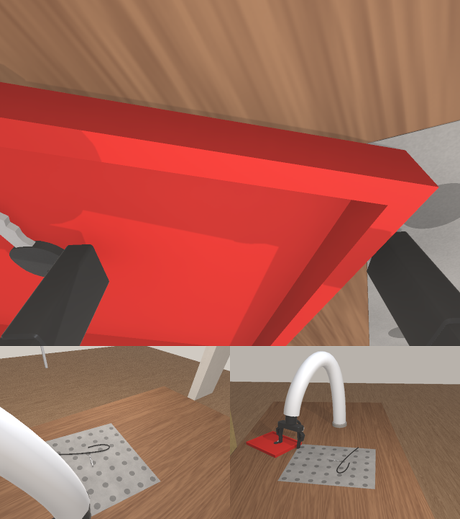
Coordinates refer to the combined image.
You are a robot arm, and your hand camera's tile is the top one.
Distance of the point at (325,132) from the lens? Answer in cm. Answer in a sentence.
Relative to the camera, the point at (325,132) sits at a depth of 6.4 cm.
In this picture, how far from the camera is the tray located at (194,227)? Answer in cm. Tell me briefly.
The depth at the tray located at (194,227) is 8.6 cm.
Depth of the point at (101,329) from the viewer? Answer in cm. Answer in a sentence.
The distance from the camera to the point at (101,329) is 15.5 cm.
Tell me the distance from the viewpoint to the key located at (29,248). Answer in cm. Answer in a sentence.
In this image, the depth of the key located at (29,248) is roughly 9.3 cm.
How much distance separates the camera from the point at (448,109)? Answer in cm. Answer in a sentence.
The point at (448,109) appears at a camera distance of 5.8 cm.
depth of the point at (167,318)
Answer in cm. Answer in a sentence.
The range from the camera to the point at (167,318) is 13.8 cm.
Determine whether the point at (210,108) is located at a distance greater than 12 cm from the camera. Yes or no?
No
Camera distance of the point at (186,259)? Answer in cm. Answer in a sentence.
In this image, the depth of the point at (186,259) is roughly 9.9 cm.
